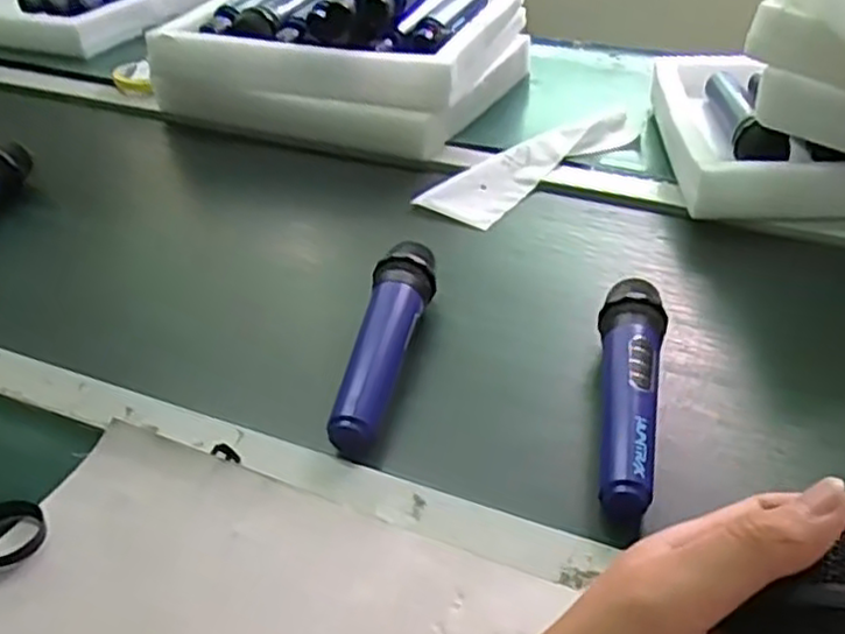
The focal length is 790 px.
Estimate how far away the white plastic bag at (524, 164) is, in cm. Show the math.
Endpoints: (444, 217), (627, 114)
True span ≈ 21.3 cm
Span in pixels = √((627 − 444)² + (217 − 114)²) = 210 px
Depth = focal length × true span ÷ span in pixels = 790 × 21.3 ÷ 210 = 80.1 cm
